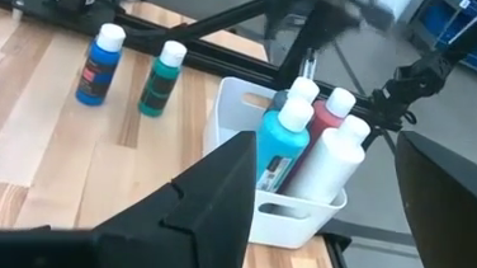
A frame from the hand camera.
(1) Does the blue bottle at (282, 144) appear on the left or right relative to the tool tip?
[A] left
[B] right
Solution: A
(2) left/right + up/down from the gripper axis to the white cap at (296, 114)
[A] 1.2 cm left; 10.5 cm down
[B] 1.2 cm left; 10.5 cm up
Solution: A
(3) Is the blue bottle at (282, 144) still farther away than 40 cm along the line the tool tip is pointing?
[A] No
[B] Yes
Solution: A
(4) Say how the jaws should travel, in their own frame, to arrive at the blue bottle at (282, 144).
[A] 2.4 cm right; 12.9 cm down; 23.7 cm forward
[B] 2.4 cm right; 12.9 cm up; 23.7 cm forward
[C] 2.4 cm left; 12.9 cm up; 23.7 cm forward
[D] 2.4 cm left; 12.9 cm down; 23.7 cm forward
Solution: D
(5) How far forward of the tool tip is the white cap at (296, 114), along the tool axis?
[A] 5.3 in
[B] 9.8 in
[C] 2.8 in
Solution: B
